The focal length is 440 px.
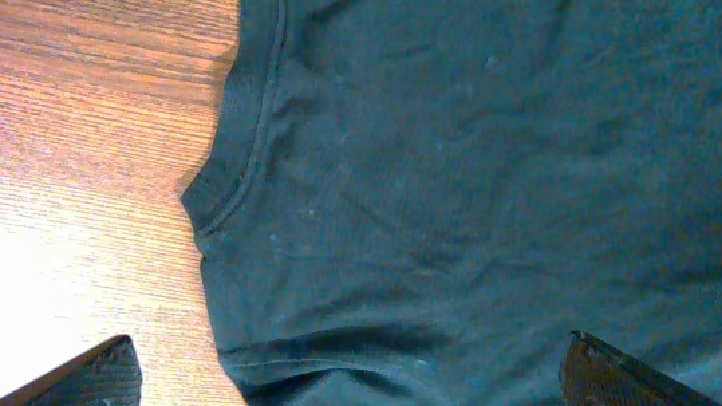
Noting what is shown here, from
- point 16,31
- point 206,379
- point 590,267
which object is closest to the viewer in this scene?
point 16,31

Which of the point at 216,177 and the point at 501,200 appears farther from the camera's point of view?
the point at 501,200

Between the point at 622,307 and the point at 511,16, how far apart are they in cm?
17.9

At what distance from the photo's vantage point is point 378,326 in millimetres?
236

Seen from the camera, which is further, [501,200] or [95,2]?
[501,200]

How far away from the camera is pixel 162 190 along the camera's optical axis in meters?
0.21

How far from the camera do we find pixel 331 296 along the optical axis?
0.23 meters

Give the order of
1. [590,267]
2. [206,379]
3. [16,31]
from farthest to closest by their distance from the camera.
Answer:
[590,267]
[206,379]
[16,31]

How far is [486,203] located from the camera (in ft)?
0.77

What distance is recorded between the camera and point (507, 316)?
0.812 ft

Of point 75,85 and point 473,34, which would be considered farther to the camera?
point 473,34

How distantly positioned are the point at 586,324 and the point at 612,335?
0.066ft

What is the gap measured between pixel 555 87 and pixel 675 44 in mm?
74

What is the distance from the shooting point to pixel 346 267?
22.9 centimetres

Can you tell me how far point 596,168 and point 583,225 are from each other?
3.3 centimetres

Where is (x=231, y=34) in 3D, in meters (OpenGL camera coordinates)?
(-0.061, 0.079, -0.203)

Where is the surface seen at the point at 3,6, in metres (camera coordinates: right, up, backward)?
(-0.157, 0.086, -0.186)

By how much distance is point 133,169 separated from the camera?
0.672 feet

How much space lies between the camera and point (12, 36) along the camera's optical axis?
18.8cm

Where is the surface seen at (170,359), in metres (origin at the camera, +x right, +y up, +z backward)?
(-0.098, -0.081, -0.222)

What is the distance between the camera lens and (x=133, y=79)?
0.652 ft

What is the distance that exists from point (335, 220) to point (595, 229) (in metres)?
0.15

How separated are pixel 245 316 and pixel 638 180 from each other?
22.9 cm
